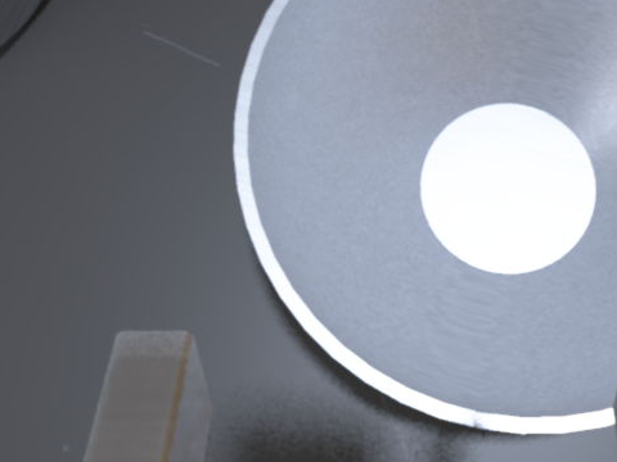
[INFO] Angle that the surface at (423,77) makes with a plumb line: 44 deg
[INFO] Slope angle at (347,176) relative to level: 50 deg
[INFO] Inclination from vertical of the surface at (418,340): 35 deg
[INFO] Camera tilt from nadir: 13 deg
